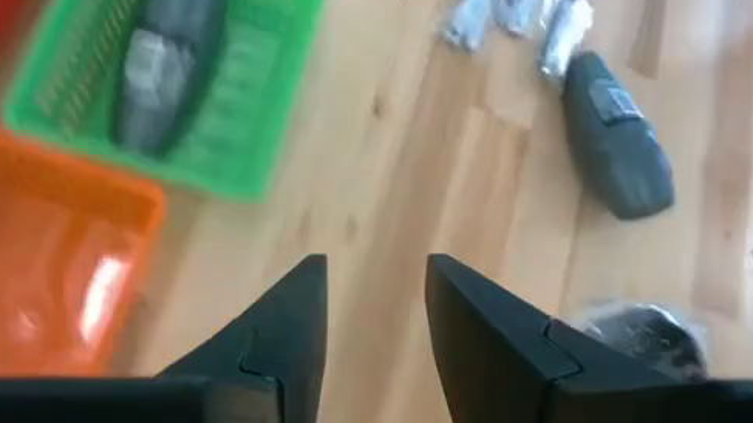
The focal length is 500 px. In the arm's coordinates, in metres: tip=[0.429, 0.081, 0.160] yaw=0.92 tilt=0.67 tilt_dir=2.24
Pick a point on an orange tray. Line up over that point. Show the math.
Orange tray: pixel (11, 255)
Going straight down, the gripper lands at: (298, 317)
Offset right in the picture ~ -0.142 m
Offset up in the picture ~ 0.028 m
Picture right, in the arm's axes = (cos(yaw), sin(yaw)) = (cos(0.92), sin(0.92)) = (0.606, 0.796)
Picture up, in the arm's axes = (-sin(yaw), cos(yaw)) = (-0.796, 0.606)
Move = offset right * picture right + offset up * picture up = -0.142 * (0.606, 0.796) + 0.028 * (-0.796, 0.606) = (-0.108, -0.096) m
Target = tip + move = (0.429, 0.081) + (-0.108, -0.096) = (0.321, -0.015) m
Length of the move = sqrt((-0.108)**2 + (-0.096)**2) = 0.144 m
Lined up before the move (within 0.02 m)? 0.144 >= 0.02, so no
